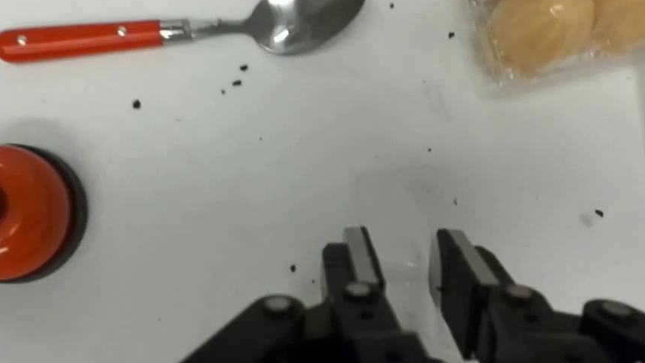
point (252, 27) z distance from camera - 0.299 m
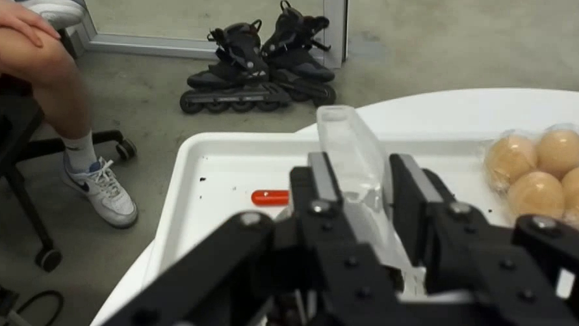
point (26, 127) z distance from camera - 0.491 m
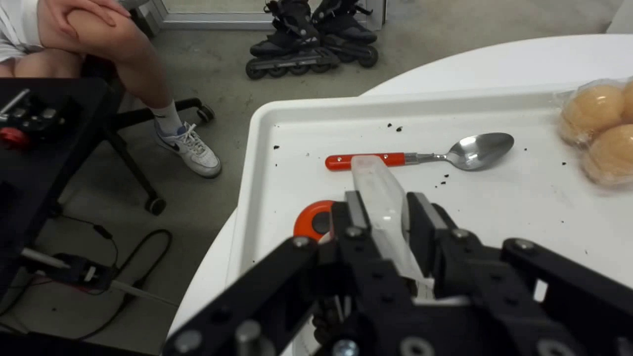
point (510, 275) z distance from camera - 0.100 m
